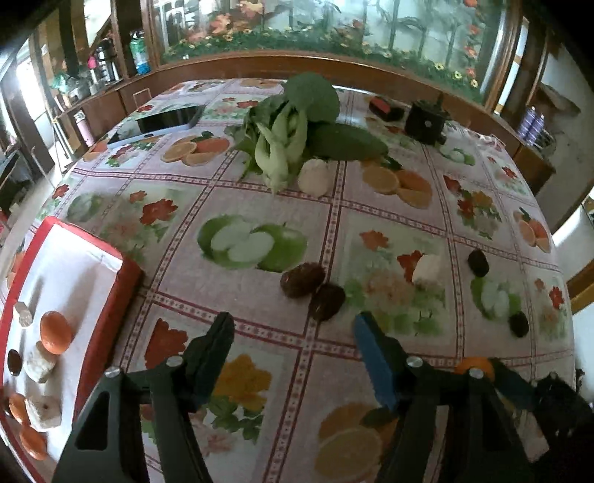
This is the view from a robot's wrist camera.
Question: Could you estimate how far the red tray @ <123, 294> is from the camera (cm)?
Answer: I'd estimate 12.5 centimeters.

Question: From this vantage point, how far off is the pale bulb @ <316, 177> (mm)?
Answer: About 183 millimeters from the camera.

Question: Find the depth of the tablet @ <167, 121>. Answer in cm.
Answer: About 27.1 centimeters from the camera.

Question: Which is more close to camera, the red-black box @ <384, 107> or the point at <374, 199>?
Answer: That's the point at <374, 199>.

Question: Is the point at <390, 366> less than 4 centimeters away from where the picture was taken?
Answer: no

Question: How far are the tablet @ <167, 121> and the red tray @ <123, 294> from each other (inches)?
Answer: My estimate is 11.4 inches.

